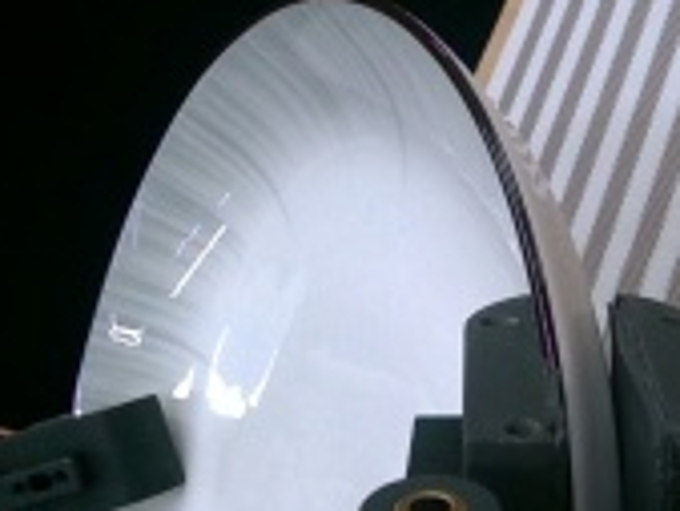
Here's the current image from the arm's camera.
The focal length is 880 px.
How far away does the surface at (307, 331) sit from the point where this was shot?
Approximately 17.7 centimetres.
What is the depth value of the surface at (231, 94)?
Approximately 18.4 centimetres.
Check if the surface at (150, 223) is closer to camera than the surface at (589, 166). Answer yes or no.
Yes.
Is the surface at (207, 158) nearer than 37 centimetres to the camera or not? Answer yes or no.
Yes.
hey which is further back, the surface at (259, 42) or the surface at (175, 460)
The surface at (175, 460).
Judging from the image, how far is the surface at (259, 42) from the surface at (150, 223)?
Approximately 5.8 centimetres.
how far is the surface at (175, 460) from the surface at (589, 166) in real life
Approximately 21.4 centimetres.
